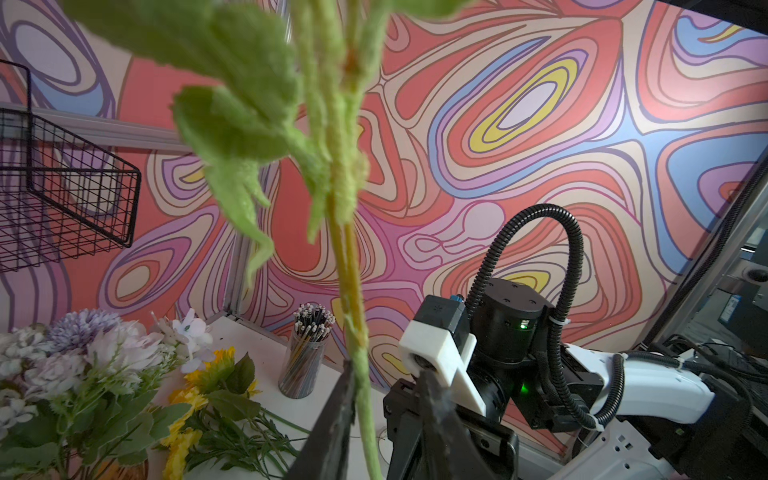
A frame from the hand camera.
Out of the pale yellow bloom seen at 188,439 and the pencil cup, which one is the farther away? the pencil cup
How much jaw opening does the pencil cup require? 8.0 centimetres
